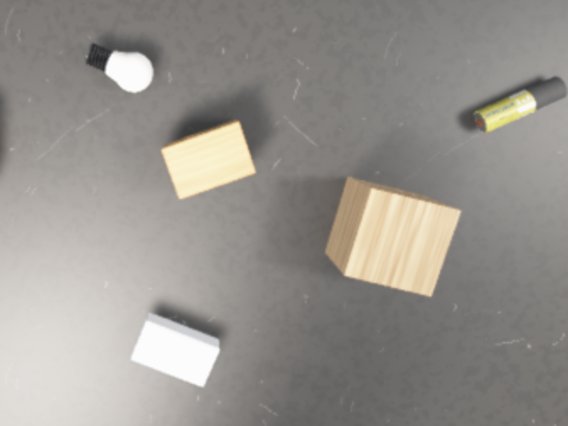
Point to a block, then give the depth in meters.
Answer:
[208,159], 0.324 meters

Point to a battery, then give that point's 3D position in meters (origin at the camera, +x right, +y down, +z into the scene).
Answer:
[521,103], at (0.138, -0.065, 0.367)

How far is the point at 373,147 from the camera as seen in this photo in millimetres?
373

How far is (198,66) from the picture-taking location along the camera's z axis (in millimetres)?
348

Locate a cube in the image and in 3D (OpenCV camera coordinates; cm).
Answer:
(391, 236), at (5.8, 1.3, 33.2)

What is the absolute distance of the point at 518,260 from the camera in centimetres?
40.2

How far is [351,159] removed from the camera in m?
0.373

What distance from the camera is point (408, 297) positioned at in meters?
0.396

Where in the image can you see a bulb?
[122, 66]

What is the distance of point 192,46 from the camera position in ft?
1.132

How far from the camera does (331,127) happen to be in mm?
367

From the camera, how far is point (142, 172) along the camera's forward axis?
35.5 cm

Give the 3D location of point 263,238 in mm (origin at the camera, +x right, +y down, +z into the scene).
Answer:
(-14, 17, 374)
